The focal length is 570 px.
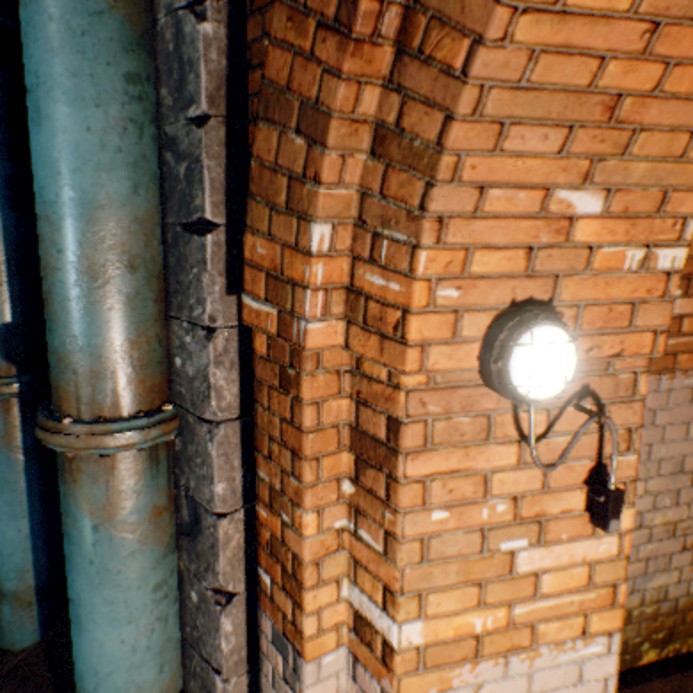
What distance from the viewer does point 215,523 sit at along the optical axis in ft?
7.63

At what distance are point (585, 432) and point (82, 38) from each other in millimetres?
2215

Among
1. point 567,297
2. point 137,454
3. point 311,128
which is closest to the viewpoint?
point 311,128

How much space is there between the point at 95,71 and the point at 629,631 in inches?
145

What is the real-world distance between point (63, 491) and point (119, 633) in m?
0.67

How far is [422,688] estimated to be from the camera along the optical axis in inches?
74.6

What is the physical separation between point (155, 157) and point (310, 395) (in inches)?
48.3

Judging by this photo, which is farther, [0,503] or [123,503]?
[0,503]

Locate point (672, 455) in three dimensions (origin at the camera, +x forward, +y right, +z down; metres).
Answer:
(2.99, 1.64, 0.54)

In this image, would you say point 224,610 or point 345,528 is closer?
point 345,528

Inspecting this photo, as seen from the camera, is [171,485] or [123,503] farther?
[171,485]

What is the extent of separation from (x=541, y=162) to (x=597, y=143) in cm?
16

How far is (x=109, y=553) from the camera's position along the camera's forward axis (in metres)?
2.42

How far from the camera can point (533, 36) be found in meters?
1.23

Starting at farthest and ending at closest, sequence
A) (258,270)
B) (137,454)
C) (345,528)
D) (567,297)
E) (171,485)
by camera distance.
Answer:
(171,485)
(137,454)
(345,528)
(258,270)
(567,297)

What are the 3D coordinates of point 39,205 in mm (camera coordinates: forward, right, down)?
(2152, -1206, -559)

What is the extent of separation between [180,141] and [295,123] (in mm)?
726

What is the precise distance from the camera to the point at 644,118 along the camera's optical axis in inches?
57.2

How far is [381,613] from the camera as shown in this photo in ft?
6.17

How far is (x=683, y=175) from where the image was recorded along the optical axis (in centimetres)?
160

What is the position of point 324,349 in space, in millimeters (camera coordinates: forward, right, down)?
(1770, -73, 3)

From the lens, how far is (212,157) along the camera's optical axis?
79.3 inches

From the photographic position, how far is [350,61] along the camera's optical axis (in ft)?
4.59
